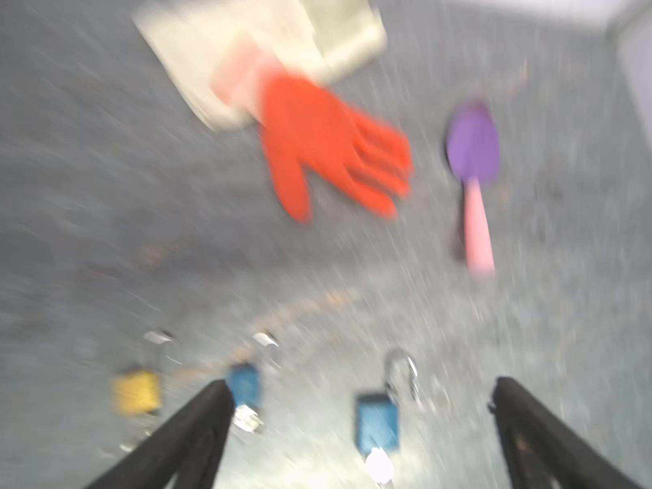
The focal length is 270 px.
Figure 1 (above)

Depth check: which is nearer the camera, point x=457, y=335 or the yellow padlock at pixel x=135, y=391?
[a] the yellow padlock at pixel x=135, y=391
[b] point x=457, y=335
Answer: [a] the yellow padlock at pixel x=135, y=391
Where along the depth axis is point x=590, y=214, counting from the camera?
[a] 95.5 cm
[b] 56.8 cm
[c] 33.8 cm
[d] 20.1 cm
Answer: [c] 33.8 cm
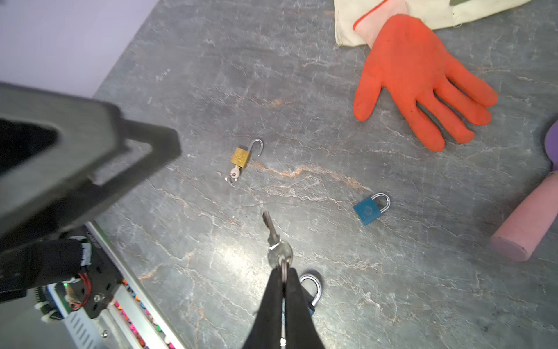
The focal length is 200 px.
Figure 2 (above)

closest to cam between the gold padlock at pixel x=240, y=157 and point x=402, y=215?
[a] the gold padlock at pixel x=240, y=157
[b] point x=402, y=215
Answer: [b] point x=402, y=215
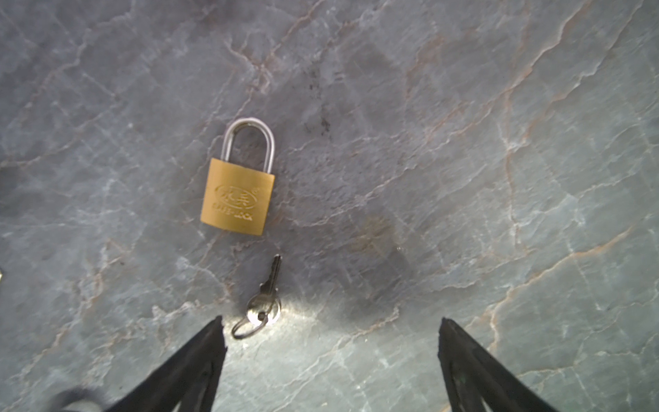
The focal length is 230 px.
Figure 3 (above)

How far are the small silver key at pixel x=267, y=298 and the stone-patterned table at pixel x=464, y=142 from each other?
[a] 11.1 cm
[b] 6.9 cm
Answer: [a] 11.1 cm
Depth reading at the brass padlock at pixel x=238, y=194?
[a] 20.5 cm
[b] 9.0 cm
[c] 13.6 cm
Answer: [b] 9.0 cm
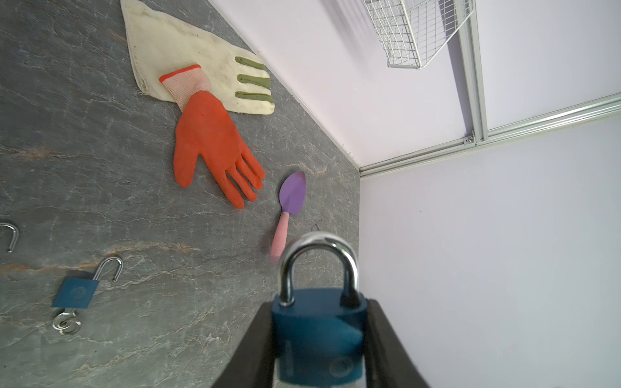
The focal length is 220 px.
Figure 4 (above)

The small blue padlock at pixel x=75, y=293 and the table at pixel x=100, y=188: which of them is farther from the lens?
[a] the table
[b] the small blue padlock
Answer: [a] the table
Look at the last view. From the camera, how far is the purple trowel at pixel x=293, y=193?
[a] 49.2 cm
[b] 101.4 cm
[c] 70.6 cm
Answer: [a] 49.2 cm
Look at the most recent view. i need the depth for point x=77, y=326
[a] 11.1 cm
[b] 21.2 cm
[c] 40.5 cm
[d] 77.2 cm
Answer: [b] 21.2 cm
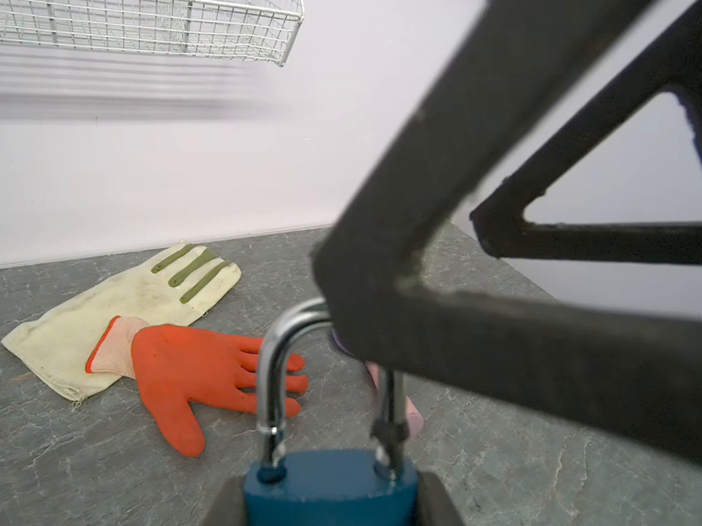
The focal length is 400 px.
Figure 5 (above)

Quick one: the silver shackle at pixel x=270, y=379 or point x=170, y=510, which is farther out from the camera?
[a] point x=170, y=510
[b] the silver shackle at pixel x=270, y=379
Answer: [a] point x=170, y=510
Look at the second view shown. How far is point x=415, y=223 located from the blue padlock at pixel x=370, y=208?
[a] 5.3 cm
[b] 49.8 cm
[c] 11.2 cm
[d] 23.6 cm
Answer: [a] 5.3 cm
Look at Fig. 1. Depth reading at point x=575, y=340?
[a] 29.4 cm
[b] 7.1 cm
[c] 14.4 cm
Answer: [a] 29.4 cm
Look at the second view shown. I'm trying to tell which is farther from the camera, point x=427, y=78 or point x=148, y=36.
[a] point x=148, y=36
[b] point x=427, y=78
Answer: [a] point x=148, y=36
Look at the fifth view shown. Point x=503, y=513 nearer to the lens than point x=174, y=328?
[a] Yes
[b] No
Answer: [a] Yes
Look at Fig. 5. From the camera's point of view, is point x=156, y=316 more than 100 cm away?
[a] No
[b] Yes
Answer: [a] No
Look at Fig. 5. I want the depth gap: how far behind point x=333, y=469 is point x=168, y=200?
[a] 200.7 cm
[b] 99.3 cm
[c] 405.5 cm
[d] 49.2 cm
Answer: [d] 49.2 cm
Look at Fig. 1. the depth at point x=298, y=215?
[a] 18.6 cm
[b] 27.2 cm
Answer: [b] 27.2 cm
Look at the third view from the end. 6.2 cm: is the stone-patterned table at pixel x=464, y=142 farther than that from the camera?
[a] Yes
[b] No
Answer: [a] Yes
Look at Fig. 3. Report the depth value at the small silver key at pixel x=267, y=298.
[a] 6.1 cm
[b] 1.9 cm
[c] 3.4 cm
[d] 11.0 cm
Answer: [d] 11.0 cm
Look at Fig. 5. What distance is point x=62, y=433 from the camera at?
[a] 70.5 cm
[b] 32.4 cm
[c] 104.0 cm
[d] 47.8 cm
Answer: [b] 32.4 cm
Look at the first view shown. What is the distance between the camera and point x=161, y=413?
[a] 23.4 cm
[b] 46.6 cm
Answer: [a] 23.4 cm
